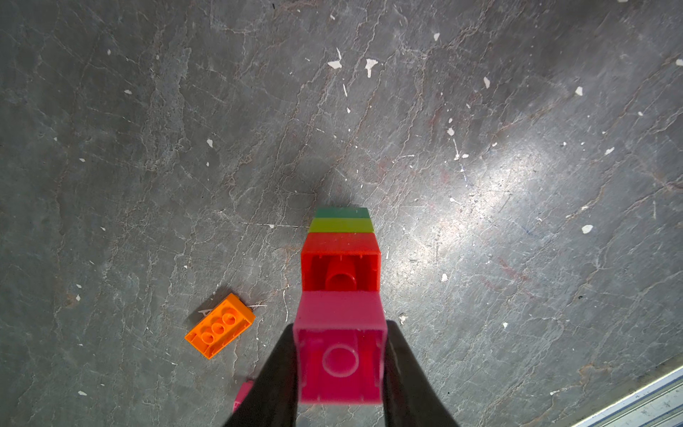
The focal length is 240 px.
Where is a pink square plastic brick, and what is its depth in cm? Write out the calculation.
Pixel: (340, 323)
Edge pixels: (296, 347), (384, 347)
Size in the image = 384 - 296 = 88 px
Real size ~ 2.6 cm
Distance from the camera = focal length * real size / size in the image = 240 * 2.6 / 88 = 7.1 cm
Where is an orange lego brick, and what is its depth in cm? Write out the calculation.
Pixel: (231, 317)
Edge pixels: (208, 314), (232, 340)
Size in the image = sqrt((232 - 208)**2 + (340 - 314)**2) = 35 px
Real size ~ 3.2 cm
Distance from the camera = focal length * real size / size in the image = 240 * 3.2 / 35 = 21.9 cm
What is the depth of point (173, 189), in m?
0.199
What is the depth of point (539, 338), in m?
0.211
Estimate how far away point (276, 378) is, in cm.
6.3
